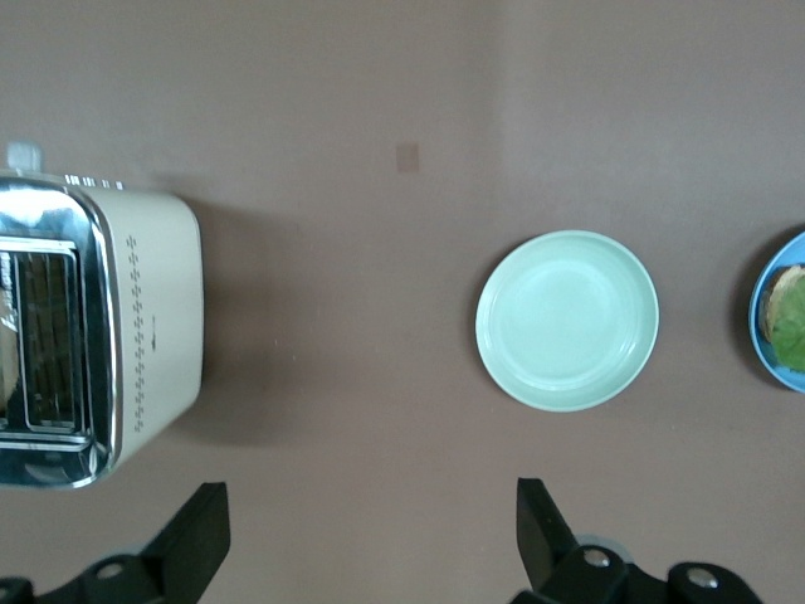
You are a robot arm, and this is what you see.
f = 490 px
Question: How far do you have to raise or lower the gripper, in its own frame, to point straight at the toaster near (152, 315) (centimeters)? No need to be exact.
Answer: up by 3

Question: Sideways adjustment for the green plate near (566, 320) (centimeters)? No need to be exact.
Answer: right by 19

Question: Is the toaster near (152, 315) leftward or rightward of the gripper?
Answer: left

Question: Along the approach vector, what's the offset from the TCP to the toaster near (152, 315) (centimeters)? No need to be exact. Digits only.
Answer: 26

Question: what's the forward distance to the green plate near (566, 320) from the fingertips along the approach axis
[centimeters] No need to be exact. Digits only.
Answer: 38

